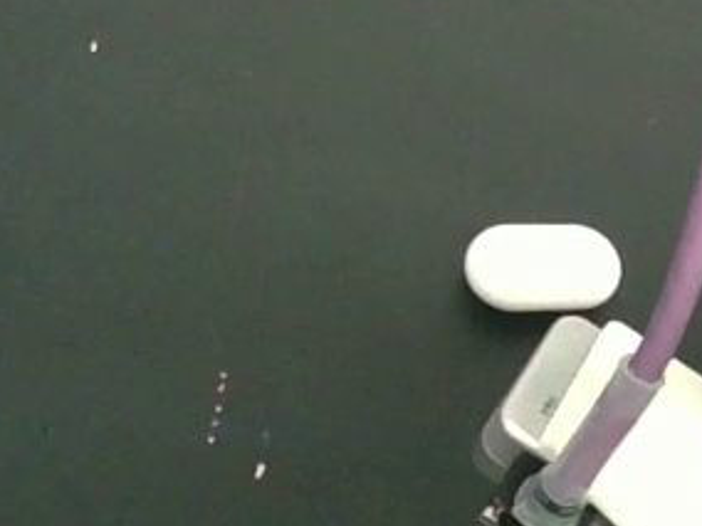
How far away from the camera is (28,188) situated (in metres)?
0.464

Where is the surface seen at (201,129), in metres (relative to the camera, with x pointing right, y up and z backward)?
(-0.062, 0.059, -0.499)

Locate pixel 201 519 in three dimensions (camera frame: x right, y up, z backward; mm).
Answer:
(-46, -84, -381)

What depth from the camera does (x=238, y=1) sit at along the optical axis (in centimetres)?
56.1

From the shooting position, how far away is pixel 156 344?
0.424 meters

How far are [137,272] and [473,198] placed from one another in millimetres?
146

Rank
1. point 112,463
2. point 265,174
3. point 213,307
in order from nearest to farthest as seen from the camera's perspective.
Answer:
point 112,463
point 213,307
point 265,174

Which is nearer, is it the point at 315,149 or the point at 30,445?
the point at 30,445

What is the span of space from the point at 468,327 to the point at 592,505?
0.205 m

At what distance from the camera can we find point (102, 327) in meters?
0.427

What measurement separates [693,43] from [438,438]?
0.316 meters

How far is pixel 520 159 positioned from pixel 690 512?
299mm

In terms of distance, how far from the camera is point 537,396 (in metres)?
0.248

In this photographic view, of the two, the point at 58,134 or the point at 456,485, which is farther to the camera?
the point at 58,134

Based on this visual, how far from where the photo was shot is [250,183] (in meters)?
0.482

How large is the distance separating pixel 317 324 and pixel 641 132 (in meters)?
0.210

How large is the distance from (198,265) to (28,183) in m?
0.075

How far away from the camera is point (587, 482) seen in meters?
0.234

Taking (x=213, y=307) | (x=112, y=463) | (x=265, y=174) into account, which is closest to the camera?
(x=112, y=463)

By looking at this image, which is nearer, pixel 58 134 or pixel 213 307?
pixel 213 307

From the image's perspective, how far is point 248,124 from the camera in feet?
1.653

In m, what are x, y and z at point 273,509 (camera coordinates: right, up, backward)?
(-0.024, -0.083, -0.386)

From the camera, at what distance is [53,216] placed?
45.7cm
